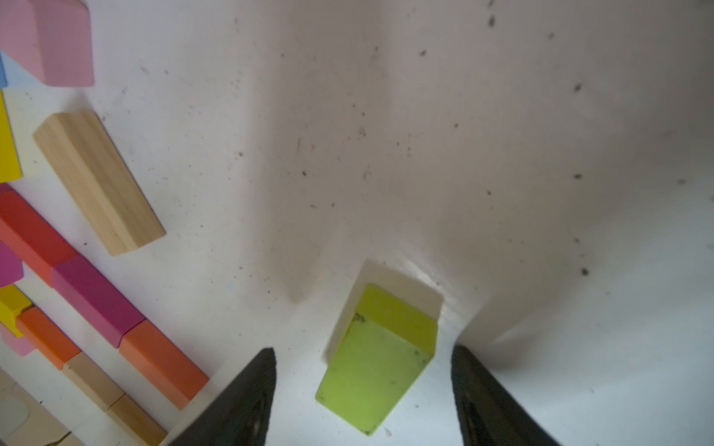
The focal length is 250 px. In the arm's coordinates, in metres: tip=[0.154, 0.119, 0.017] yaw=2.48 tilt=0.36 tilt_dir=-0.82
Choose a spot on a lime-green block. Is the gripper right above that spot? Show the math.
Lime-green block: pixel (376, 363)
Going straight down, the gripper lands at: (362, 361)
Error right in the image ≈ 0.005 m
Error up in the image ≈ 0.001 m
Image right, in the arm's axes = (cos(yaw), sin(yaw)) = (cos(2.48), sin(2.48)) = (-0.789, 0.614)
Image up, in the arm's axes = (-sin(yaw), cos(yaw)) = (-0.614, -0.789)
Move = error right · image right + error up · image up = 0.005 · (-0.789, 0.614) + 0.001 · (-0.614, -0.789) = (-0.005, 0.002) m
Target = tip + move = (0.154, 0.119) + (-0.005, 0.002) = (0.149, 0.121) m
Distance to move = √((-0.005)² + 0.002²) = 0.005 m
Lined up (within 0.02 m)? 0.005 < 0.02, so yes
